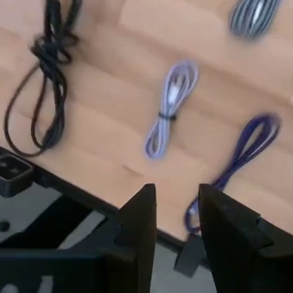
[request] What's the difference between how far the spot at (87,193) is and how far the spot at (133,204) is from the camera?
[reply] 25.9 centimeters
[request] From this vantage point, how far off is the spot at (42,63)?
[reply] 29.5 centimeters
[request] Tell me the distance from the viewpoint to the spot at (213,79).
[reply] 25.9 centimeters
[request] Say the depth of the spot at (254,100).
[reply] 25.2 centimeters
